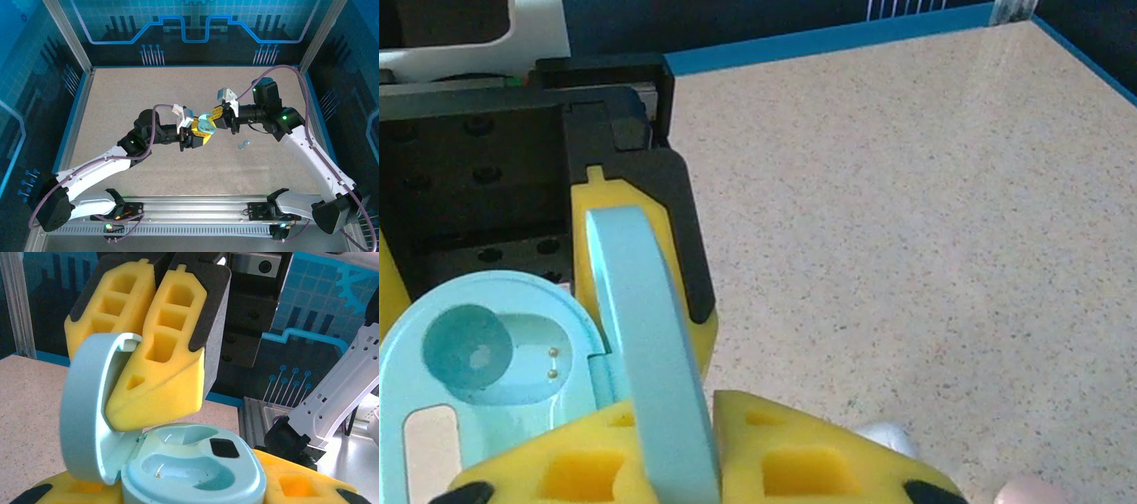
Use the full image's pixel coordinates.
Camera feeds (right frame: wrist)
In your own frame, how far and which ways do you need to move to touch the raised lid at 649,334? 0.6 centimeters to the left / 2.7 centimeters up / 1.2 centimeters back.
